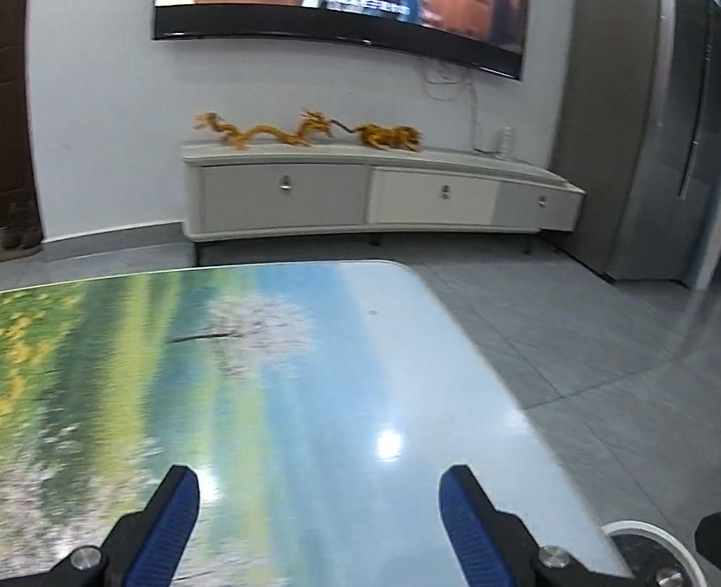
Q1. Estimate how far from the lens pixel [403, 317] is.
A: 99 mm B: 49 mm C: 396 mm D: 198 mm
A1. C: 396 mm

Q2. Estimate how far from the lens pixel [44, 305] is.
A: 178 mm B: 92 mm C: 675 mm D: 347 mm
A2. D: 347 mm

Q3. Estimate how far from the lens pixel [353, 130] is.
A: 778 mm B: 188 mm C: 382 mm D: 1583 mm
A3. D: 1583 mm

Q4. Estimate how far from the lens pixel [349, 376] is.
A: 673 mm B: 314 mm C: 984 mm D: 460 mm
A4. B: 314 mm

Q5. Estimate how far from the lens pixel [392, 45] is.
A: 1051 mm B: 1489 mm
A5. B: 1489 mm

